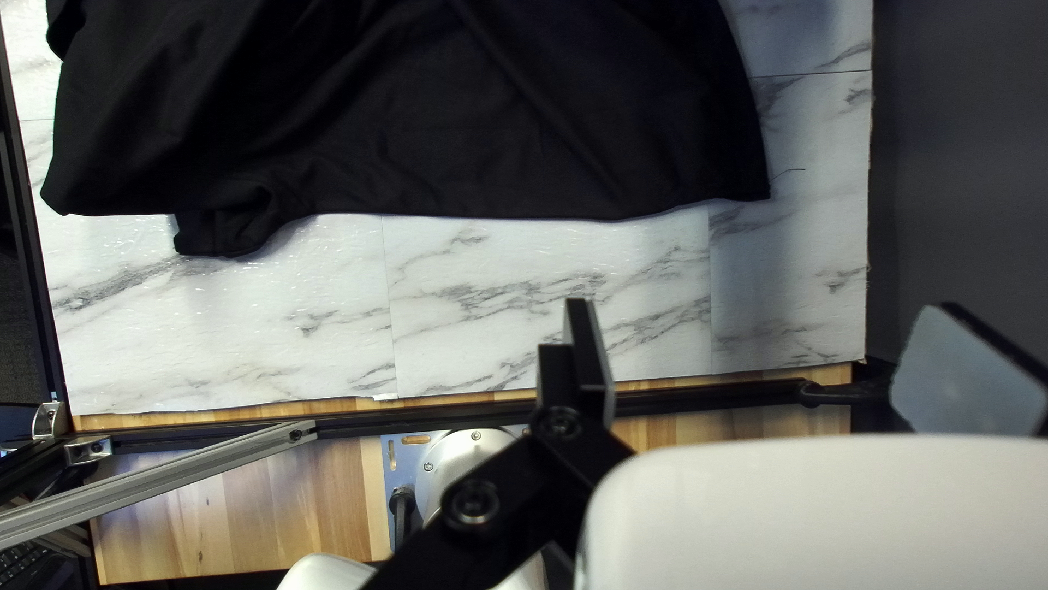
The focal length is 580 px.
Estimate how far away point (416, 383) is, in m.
0.559
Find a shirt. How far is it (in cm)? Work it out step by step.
Position in the image: (437, 119)
Endpoints: (54, 128), (759, 128)
Span in pixels = 759 - 54 = 705 px
Real span ≈ 60.9 cm
Depth = focal length * real span / span in pixels = 580 * 60.9 / 705 = 50.1 cm
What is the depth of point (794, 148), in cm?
54.0
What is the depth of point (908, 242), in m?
0.547
